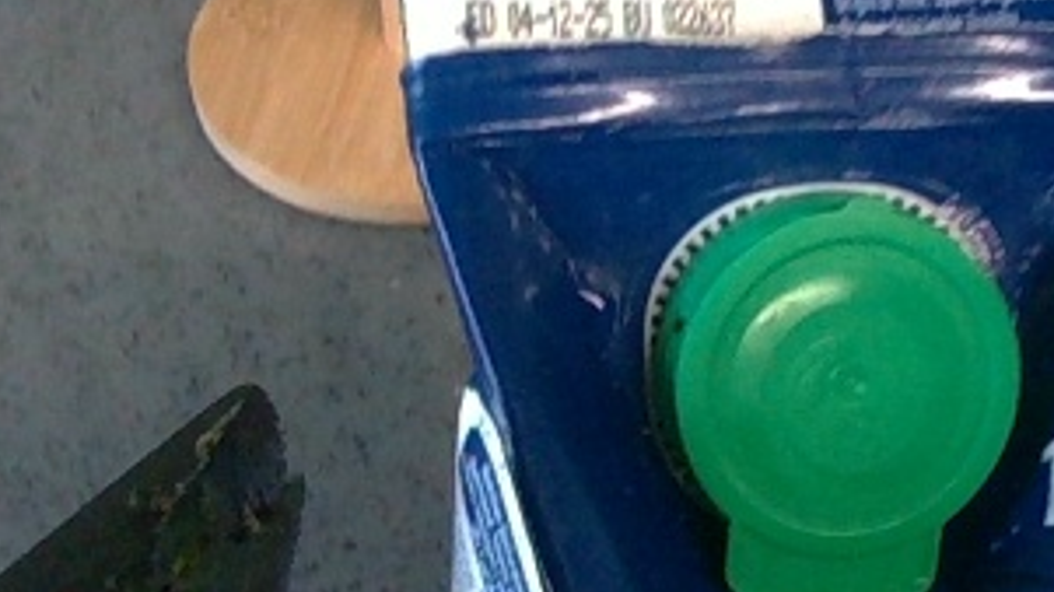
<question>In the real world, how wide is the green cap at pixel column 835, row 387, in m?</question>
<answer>Close to 0.029 meters.</answer>
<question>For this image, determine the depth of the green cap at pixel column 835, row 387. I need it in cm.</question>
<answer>About 11.1 centimeters from the camera.</answer>
